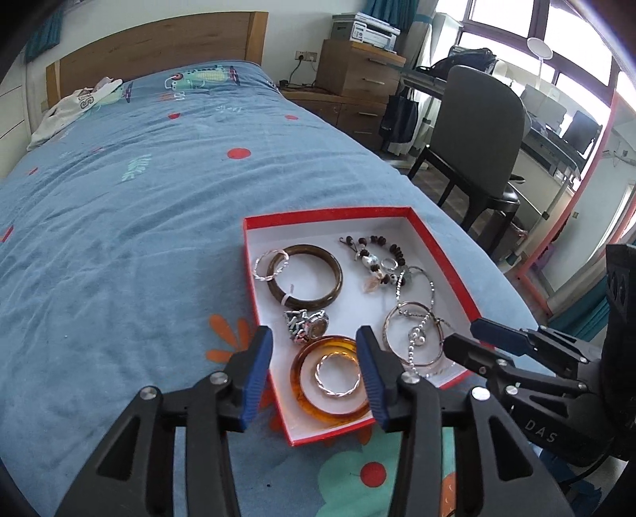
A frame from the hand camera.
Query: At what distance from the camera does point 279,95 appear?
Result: About 883 millimetres
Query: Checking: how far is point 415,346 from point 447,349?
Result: About 73 millimetres
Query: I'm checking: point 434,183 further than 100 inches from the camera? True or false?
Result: False
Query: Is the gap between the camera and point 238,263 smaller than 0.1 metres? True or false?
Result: False
